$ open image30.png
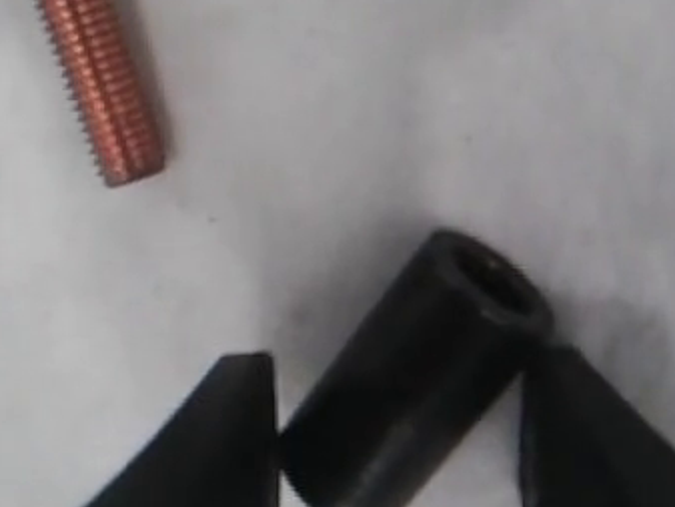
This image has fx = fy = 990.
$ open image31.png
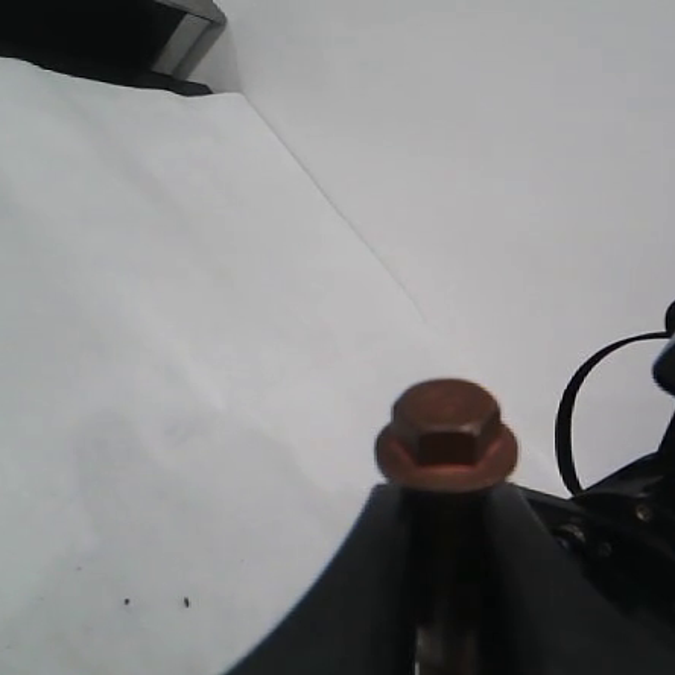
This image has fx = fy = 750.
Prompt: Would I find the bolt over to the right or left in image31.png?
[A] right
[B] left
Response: [A] right

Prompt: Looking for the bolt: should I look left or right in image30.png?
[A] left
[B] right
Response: [A] left

